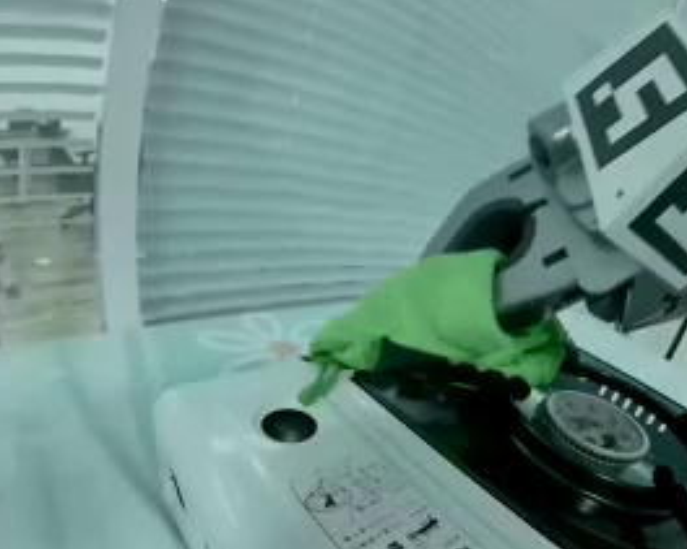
In the depth comparison of the burner @ (597, 435) and the point at (394, 24), the closer one is the burner @ (597, 435).
The point at (253, 102) is at a depth of forty-one centimetres.
The camera is separated from the point at (284, 310) by forty-seven centimetres.
